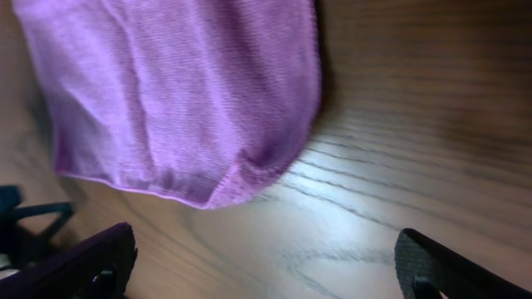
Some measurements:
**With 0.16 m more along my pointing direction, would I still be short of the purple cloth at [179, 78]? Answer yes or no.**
No.

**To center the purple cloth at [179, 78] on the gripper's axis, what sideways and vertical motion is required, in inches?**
2.3 in left, 1.5 in up.

